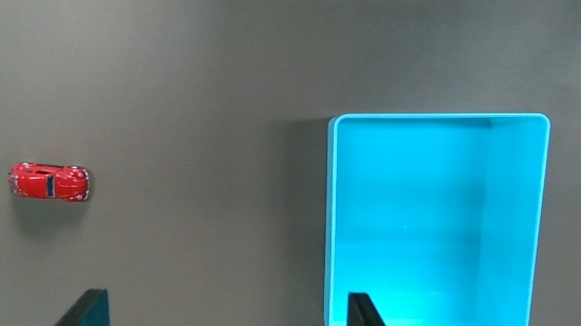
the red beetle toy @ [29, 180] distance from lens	0.535 m
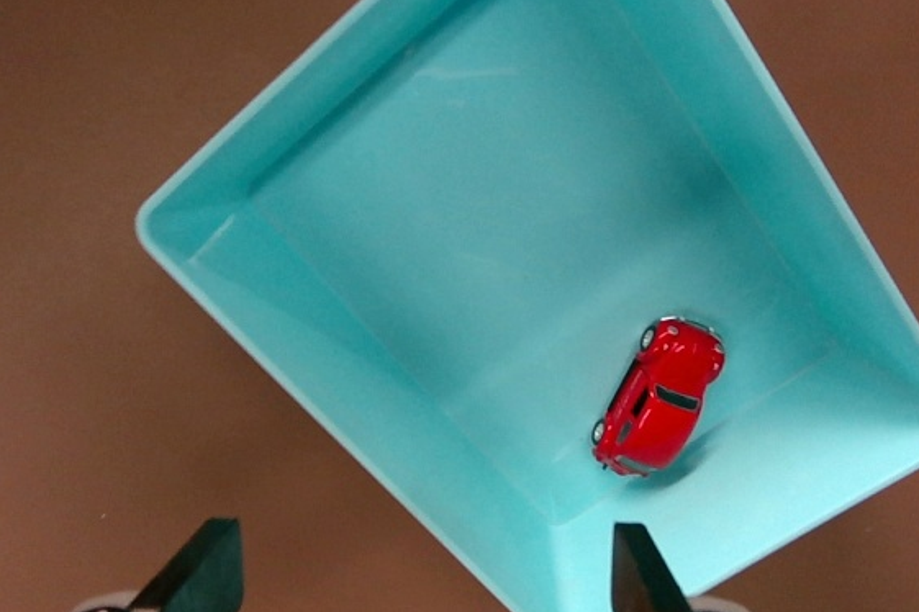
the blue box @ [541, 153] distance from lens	0.353 m
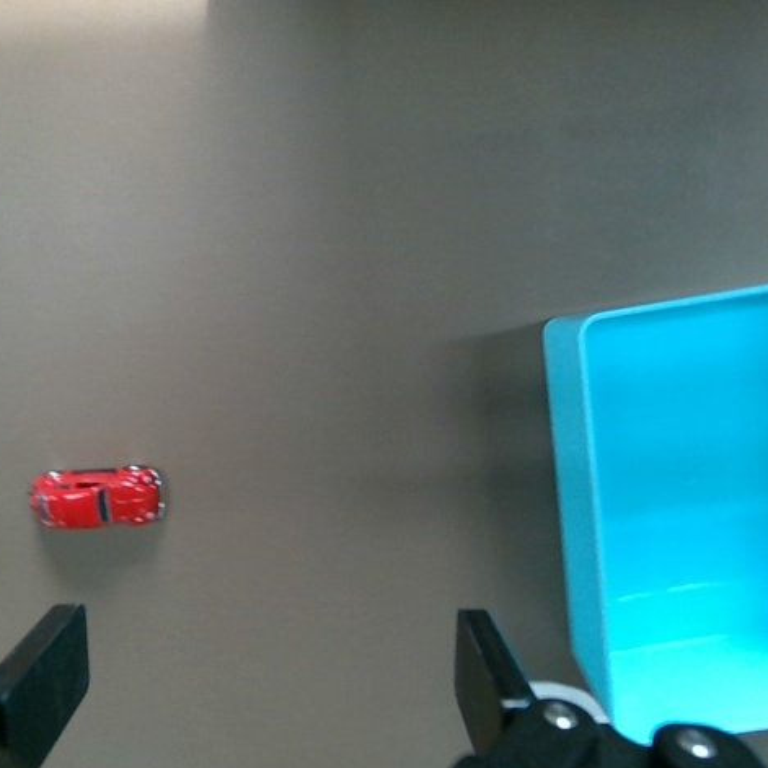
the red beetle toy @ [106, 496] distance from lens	0.459 m
